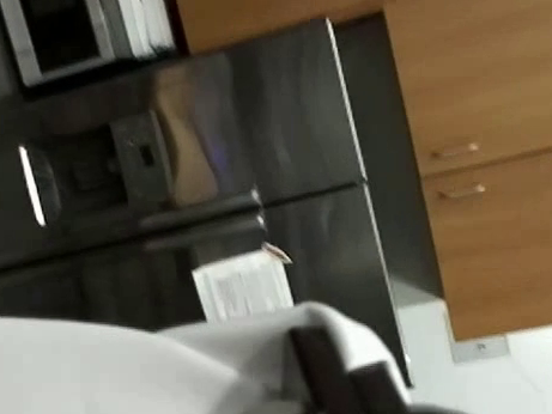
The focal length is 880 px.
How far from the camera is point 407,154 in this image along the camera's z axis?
2.159m

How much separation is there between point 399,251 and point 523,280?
29.4cm

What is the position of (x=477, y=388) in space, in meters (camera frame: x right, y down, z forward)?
(0.748, 0.684, 3.344)

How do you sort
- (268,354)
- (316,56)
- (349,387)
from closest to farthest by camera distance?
(349,387) → (268,354) → (316,56)

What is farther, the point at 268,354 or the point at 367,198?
the point at 367,198

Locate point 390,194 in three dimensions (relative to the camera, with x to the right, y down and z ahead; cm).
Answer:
(27.1, -2.7, 216.9)

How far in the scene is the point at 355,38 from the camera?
7.064 ft

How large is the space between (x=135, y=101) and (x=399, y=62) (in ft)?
2.043

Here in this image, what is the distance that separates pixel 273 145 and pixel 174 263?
353mm

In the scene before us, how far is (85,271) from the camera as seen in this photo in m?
2.051

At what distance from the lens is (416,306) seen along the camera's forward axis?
2.279 metres

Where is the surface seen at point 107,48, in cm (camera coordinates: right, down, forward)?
(-41.9, -39.0, 218.2)

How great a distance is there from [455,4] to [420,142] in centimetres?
31.8

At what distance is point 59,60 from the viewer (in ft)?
7.413

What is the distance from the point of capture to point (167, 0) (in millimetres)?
2301

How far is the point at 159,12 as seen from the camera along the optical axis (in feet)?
7.337

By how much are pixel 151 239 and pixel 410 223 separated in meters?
0.626

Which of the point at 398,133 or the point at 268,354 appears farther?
the point at 398,133

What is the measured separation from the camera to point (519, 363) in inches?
136.69

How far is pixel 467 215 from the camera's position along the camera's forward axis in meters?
2.150

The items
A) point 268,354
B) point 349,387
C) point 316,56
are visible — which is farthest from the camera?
point 316,56

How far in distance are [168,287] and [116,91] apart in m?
0.466
